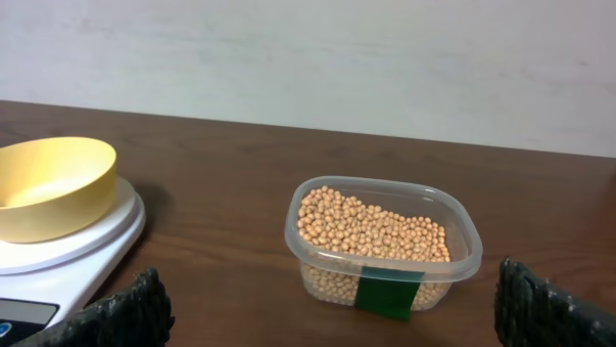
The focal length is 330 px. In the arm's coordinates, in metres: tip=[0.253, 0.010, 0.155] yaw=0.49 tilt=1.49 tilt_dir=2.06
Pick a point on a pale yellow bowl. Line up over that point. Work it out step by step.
Pale yellow bowl: at (51, 186)
Where the gripper would land: below the image
Error right in the image: about -0.263 m
Error up in the image: about 0.212 m
Image right, in the arm's axes = (cos(yaw), sin(yaw)) = (cos(0.49), sin(0.49)) = (0.882, 0.471)
Image up, in the arm's axes = (-sin(yaw), cos(yaw)) = (-0.471, 0.882)
Move = error right * image right + error up * image up = -0.263 * (0.882, 0.471) + 0.212 * (-0.471, 0.882) = (-0.332, 0.063) m
New position = tip + move = (0.253, 0.010) + (-0.332, 0.063) = (-0.079, 0.073) m
Length of the move = sqrt((-0.332)^2 + 0.063^2) = 0.338 m
Lined up to begin with (within 0.02 m)? 0.338 >= 0.02, so no
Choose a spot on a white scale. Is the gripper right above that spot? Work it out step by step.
White scale: at (61, 251)
Where the gripper would land: below the image
Error right in the image: about -0.206 m
Error up in the image: about 0.138 m
Image right, in the arm's axes = (cos(yaw), sin(yaw)) = (cos(0.49), sin(0.49)) = (0.882, 0.471)
Image up, in the arm's axes = (-sin(yaw), cos(yaw)) = (-0.471, 0.882)
Move = error right * image right + error up * image up = -0.206 * (0.882, 0.471) + 0.138 * (-0.471, 0.882) = (-0.247, 0.025) m
New position = tip + move = (0.253, 0.010) + (-0.247, 0.025) = (0.006, 0.035) m
Length of the move = sqrt((-0.247)^2 + 0.025^2) = 0.248 m
Lined up (within 0.02 m)? 0.248 >= 0.02, so no
